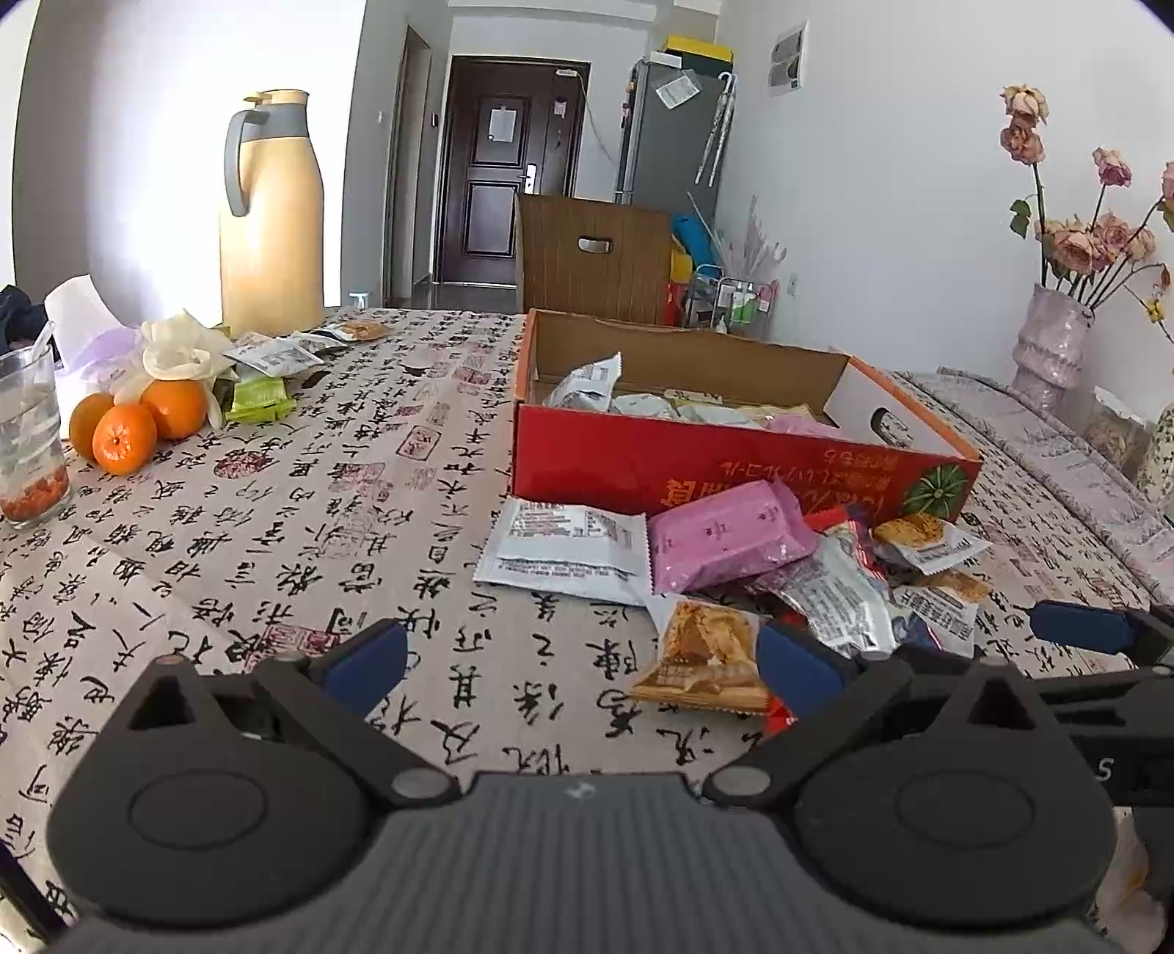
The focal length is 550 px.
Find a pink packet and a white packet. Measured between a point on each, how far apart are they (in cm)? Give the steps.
Pink packet: at (739, 531), depth ≈ 26.3 cm
White packet: at (556, 548), depth ≈ 27.1 cm
Difference across the image ≈ 9.1 cm
Depth difference = 27.1 − 26.3 = 0.8 cm
Straight-line distance = √(difference across the image² + depth difference²) = √(9.1² + 0.8²) = 9.1 cm
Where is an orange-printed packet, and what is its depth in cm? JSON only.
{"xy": [706, 667], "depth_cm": 19.7}
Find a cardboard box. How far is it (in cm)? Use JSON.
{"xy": [613, 461], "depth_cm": 29.7}
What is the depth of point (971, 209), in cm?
90.5
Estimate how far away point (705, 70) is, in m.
2.388
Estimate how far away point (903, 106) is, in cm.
106.9
